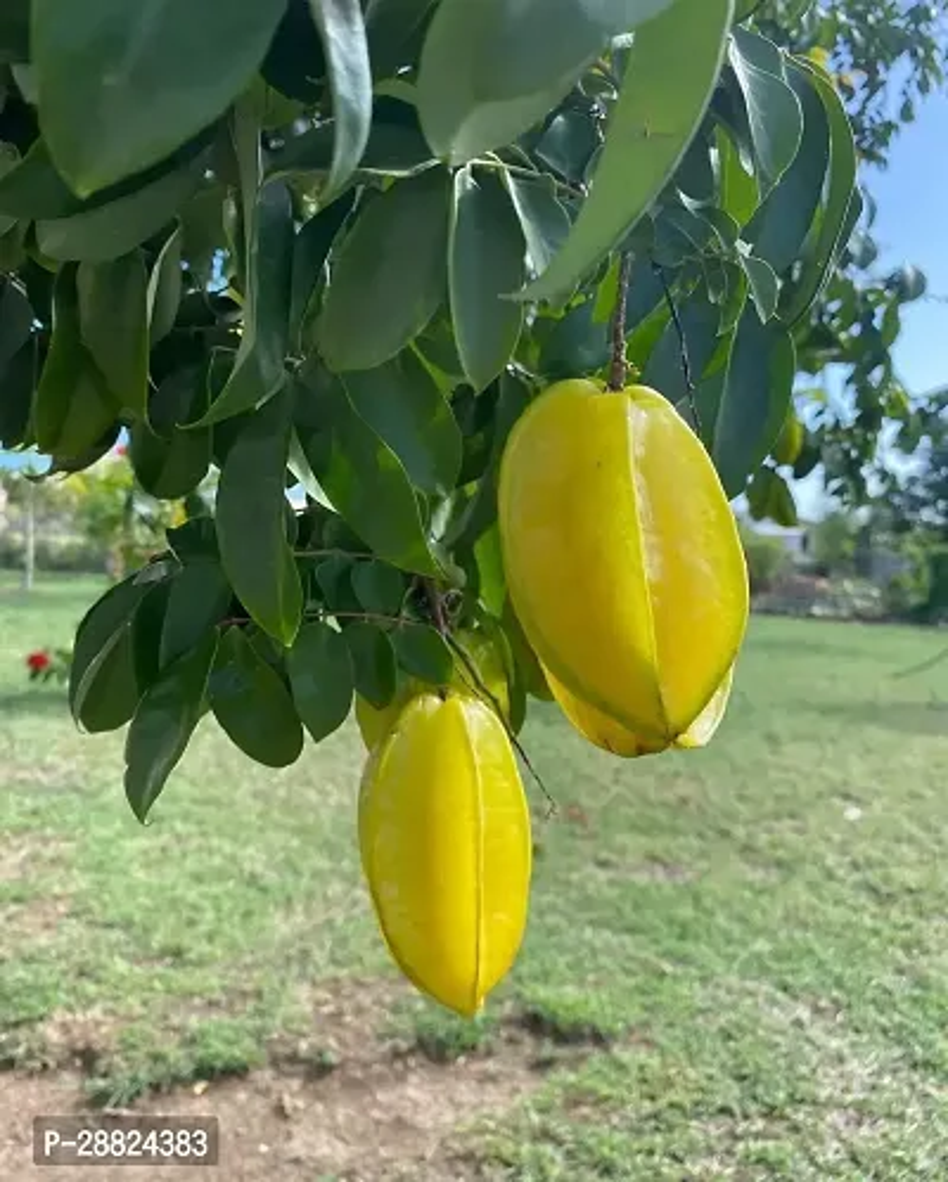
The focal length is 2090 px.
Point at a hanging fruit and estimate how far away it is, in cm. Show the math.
Pixel: (624, 557)
Opposite edges: (572, 382), (671, 742)
Apparent size = √((671 − 572)² + (742 − 382)²) = 373 px
Actual size ≈ 10.4 cm
Distance = focal length × actual size ÷ apparent size = 2090 × 10.4 ÷ 373 = 58.3 cm
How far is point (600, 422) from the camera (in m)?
0.60
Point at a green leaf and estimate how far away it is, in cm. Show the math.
Pixel: (261, 522)
Opposite edges: (257, 413), (268, 633)
Apparent size = √((268 − 257)² + (633 − 413)²) = 220 px
Actual size ≈ 6.8 cm
Distance = focal length × actual size ÷ apparent size = 2090 × 6.8 ÷ 220 = 64.6 cm
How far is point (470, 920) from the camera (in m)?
0.69
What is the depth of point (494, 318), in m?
0.56
